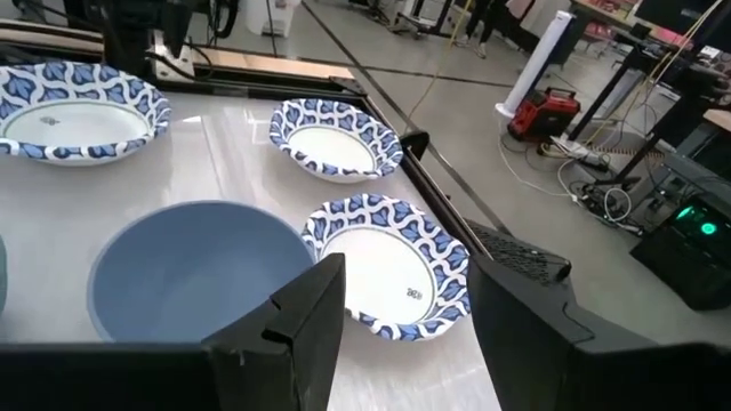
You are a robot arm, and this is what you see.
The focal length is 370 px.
1. From where this photo was taken, how far away is the spot at pixel x=348, y=94 in centimeters? Round it. Answer in a sentence.
The z-distance from the camera to the spot at pixel x=348, y=94 is 69 cm.
2. I'd like the distance from the camera to the spot at pixel x=528, y=284. Use centimeters. Round it. Answer in a sentence.
The range from the camera to the spot at pixel x=528, y=284 is 8 cm.
3. What's the camera's distance to the spot at pixel x=451, y=160 in centimeters? Round it. Answer in a sentence.
In this image, the depth of the spot at pixel x=451, y=160 is roughly 245 cm.
4. How far are the spot at pixel x=224, y=152 and the spot at pixel x=603, y=212 from each other in centimeters? Round it. Answer in a sentence.
The Euclidean distance from the spot at pixel x=224, y=152 to the spot at pixel x=603, y=212 measures 264 cm.
5. Let me know the depth of the spot at pixel x=257, y=292. Use centimeters. Round it. Answer in a sentence.
The spot at pixel x=257, y=292 is at a depth of 33 cm.
6. Compute the depth of the spot at pixel x=224, y=152 in camera coordinates. Use centimeters. Round it. Answer in a sentence.
From where the picture was taken, the spot at pixel x=224, y=152 is about 50 cm away.
7. Camera distance of the spot at pixel x=281, y=71 in centimeters? Round it. Answer in a sentence.
The z-distance from the camera to the spot at pixel x=281, y=71 is 67 cm.
8. For the log: distance between the spot at pixel x=451, y=160 and the spot at pixel x=281, y=71 in centimeters? Round it. Answer in a sentence.
Between the spot at pixel x=451, y=160 and the spot at pixel x=281, y=71, the distance is 190 cm.
